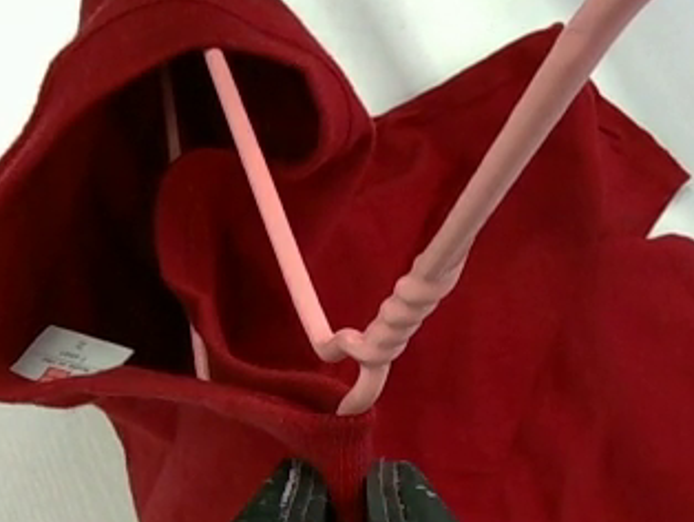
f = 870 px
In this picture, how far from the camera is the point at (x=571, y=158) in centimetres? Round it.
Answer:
45 cm
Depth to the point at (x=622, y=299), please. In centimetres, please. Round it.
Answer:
45 cm
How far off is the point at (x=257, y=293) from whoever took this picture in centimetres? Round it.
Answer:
20 cm
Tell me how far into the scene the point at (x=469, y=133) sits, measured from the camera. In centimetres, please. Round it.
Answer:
47 cm
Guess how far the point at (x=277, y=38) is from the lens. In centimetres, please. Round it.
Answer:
21 cm
